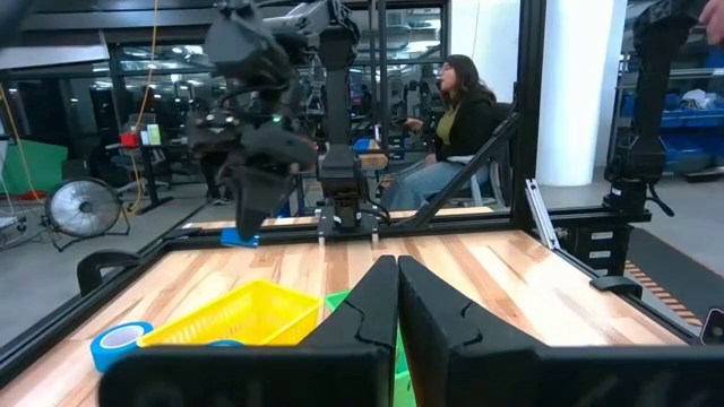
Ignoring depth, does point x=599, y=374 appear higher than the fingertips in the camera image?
No.
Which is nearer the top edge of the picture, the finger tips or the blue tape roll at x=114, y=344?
The finger tips.
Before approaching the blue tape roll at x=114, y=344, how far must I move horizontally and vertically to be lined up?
Left by 28.4 cm and down by 22.1 cm.
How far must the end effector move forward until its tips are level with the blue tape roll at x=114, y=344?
22.4 cm.
